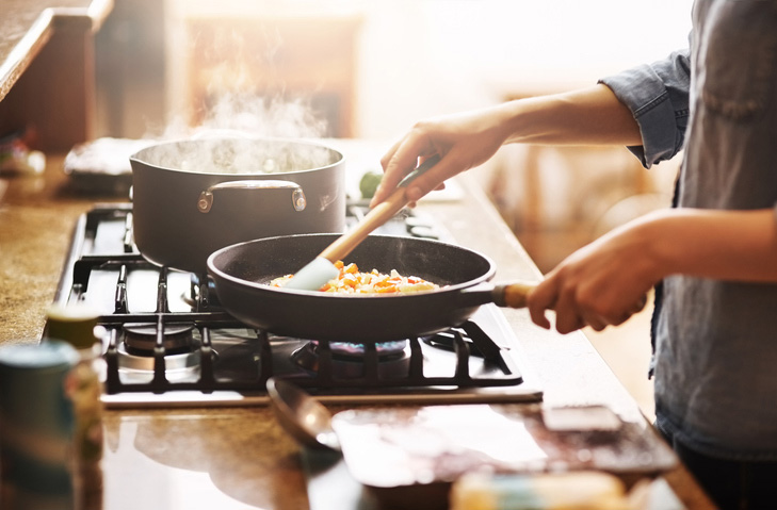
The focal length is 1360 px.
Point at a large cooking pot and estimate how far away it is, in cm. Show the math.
Location: (230, 195)
Opposite edges: (132, 210), (343, 178)
Span in the image = sqrt((343 - 132)^2 + (210 - 178)^2) = 213 px
Physical span: about 23.6 cm
Depth = focal length * physical span / span in the image = 1360 * 23.6 / 213 = 150.7 cm
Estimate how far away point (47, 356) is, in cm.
105.3
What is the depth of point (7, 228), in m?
1.915
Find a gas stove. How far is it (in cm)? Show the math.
Location: (239, 356)
Opposite edges: (55, 300), (537, 385)
Span in the image = sqrt((537 - 55)^2 + (385 - 300)^2) = 489 px
Physical span: about 50.2 cm
Depth = focal length * physical span / span in the image = 1360 * 50.2 / 489 = 139.6 cm
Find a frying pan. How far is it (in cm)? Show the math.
Location: (358, 311)
Opposite edges: (214, 282), (528, 289)
Span in the image = sqrt((528 - 214)^2 + (289 - 282)^2) = 314 px
Physical span: about 30.3 cm
Depth = focal length * physical span / span in the image = 1360 * 30.3 / 314 = 131.2 cm
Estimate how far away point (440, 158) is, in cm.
150.6
